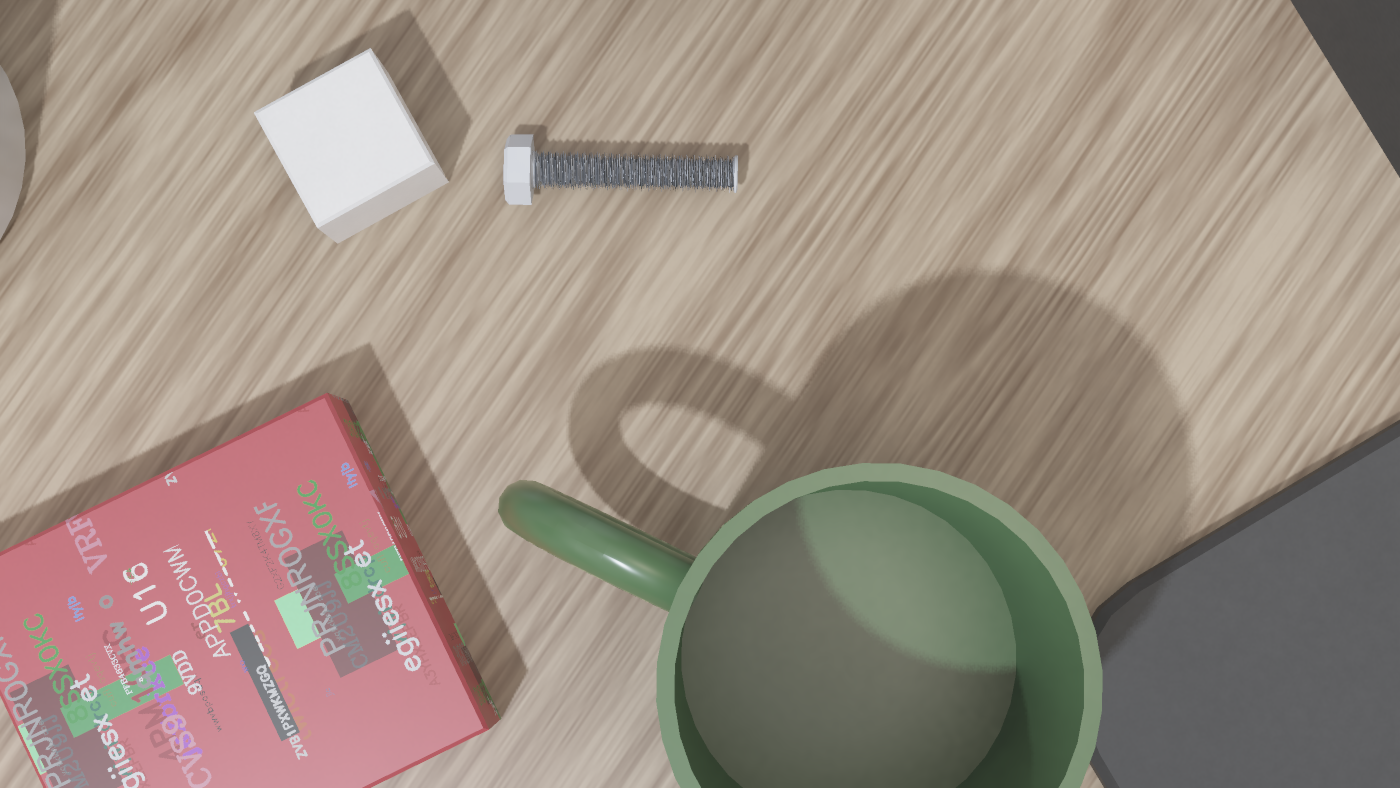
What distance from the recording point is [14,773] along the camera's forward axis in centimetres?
47.8

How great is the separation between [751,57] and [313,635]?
148 millimetres

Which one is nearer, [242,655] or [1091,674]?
[1091,674]

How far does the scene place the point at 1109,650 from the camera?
18.44 inches

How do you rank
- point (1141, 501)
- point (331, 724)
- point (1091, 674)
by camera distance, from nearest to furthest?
point (1091, 674) → point (331, 724) → point (1141, 501)

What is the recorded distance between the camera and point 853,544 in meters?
0.48

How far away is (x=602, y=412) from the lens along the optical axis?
18.96 inches

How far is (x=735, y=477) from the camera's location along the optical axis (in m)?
0.48

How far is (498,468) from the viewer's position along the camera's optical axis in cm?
48.1

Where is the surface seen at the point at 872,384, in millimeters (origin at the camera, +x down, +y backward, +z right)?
(-2, -482, 35)

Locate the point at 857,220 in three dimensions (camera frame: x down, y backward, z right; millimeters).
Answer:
(-36, -484, 32)

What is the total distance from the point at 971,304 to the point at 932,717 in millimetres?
85

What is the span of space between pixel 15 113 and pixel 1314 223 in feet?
0.87

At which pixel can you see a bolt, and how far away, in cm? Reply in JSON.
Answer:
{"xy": [605, 171], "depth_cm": 47.5}

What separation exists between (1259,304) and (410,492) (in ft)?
0.58

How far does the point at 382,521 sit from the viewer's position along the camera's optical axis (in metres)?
0.45

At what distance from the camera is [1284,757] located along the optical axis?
1.532 ft

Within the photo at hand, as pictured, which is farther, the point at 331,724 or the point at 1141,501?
the point at 1141,501
